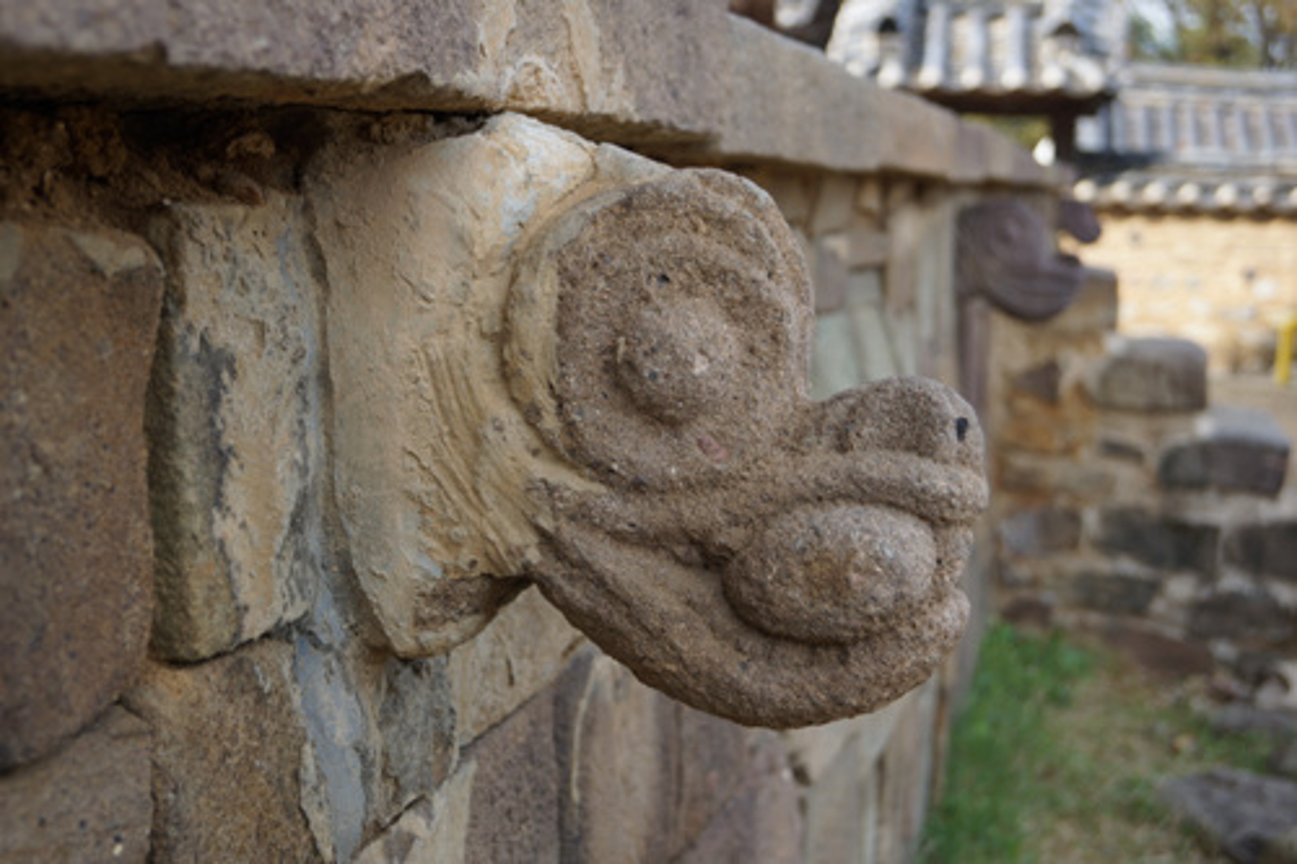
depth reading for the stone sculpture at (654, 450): 1.23 metres
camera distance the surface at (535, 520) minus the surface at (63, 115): 0.17 metres
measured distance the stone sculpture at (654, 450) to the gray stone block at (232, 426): 0.27 metres
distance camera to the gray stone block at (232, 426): 1.19 metres
